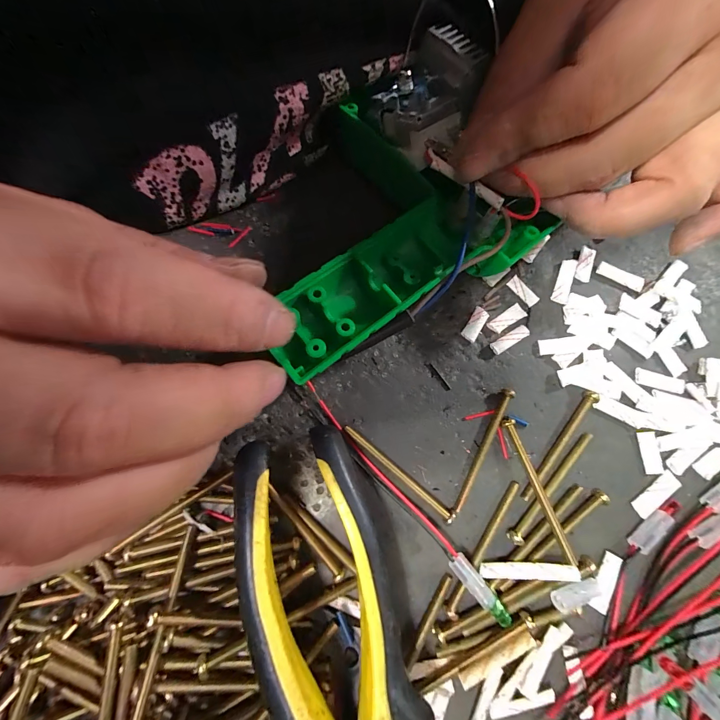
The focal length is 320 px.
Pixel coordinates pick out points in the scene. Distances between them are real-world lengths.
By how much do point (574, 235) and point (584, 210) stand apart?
5.8cm

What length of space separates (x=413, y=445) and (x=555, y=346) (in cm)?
8.3

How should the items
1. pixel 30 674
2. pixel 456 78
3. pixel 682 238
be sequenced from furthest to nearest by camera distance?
pixel 456 78 > pixel 682 238 > pixel 30 674

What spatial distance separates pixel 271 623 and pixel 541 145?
17.4 centimetres

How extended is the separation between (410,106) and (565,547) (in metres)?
0.197

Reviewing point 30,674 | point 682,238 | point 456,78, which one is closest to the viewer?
point 30,674

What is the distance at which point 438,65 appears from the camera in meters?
0.149

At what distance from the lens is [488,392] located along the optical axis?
147 mm

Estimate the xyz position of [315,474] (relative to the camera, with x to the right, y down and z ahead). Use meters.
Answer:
(-0.019, 0.048, 0.133)

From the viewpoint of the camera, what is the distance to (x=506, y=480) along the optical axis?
136mm

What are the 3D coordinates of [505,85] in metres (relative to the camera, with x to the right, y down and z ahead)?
(0.055, -0.103, 0.120)

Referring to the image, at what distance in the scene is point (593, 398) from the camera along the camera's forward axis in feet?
0.462

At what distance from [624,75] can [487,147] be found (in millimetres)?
37

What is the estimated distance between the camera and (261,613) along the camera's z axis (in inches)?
3.72

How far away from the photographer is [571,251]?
167 millimetres

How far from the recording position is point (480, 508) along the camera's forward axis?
13.5cm

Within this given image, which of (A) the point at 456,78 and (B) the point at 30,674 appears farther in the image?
(A) the point at 456,78

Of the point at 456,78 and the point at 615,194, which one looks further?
the point at 456,78

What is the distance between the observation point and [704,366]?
14.6 centimetres

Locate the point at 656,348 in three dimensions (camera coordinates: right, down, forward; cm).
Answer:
(13.9, -0.5, 15.0)

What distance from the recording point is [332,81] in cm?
14.4

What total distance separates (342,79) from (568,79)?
97 mm
